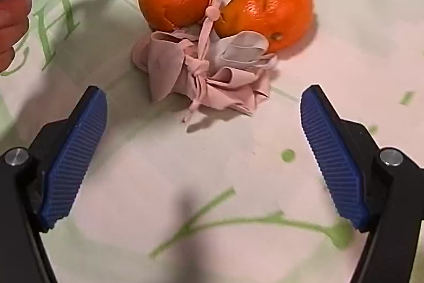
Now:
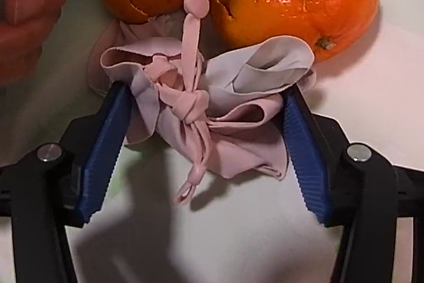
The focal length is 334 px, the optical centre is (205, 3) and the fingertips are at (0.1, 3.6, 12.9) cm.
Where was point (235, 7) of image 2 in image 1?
[227, 16]
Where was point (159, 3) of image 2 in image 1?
[181, 17]
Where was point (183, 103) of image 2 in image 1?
[193, 65]
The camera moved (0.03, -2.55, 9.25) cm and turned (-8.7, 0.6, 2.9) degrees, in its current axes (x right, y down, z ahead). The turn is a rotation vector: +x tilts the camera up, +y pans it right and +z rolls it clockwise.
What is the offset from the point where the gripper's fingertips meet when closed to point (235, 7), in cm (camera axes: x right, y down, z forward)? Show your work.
Match in image 1: (227, 16)
Lens distortion: small
With the camera's turn undone = (227, 16) rotated by (8.7, -0.6, -2.9) degrees = (223, -36)
Disparity in y = -36 - 7 = -43 px
Pixels from centre = -36 - 3 = -39 px
Depth = (focal length * move down - pixels from centre * move ahead) / disparity = (334 * (-2.55) - (-39) * 9.25) / (-43) = (-851.7 - (-360.75)) / (-43) = -490.95 / (-43) = 11.4 cm
Right of the camera = (x - centre x) * depth / focal length = (235 - 205) * 11.4 / 334 = 1.0 cm
Down from the camera = (y - centre y) * depth / focal length = (7 - 3) * 11.4 / 334 = 0.1 cm
Offset = (right, down, depth) - fingertips = (1.0, 0.1, 11.4) - (0.1, 3.6, 12.9) = (0.9, -3.5, -1.5) cm
Between the fingers? no
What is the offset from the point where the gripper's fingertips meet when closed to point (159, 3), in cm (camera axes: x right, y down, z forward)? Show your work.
Match in image 1: (181, 17)
Lens distortion: small
With the camera's turn undone = (181, 17) rotated by (8.7, -0.6, -2.9) degrees = (177, -33)
Disparity in y = -33 - 3 = -36 px
Pixels from centre = -33 - 3 = -36 px
Depth = (focal length * move down - pixels from centre * move ahead) / disparity = (334 * (-2.55) - (-36) * 9.25) / (-36) = (-851.7 - (-333)) / (-36) = -518.7 / (-36) = 14.4 cm
Right of the camera = (x - centre x) * depth / focal length = (159 - 205) * 14.4 / 334 = -2.0 cm
Down from the camera = (y - centre y) * depth / focal length = (3 - 3) * 14.4 / 334 = 0.0 cm
Offset = (right, down, depth) - fingertips = (-2.0, 0.0, 14.4) - (0.1, 3.6, 12.9) = (-2.1, -3.6, 1.5) cm
Between the fingers? no
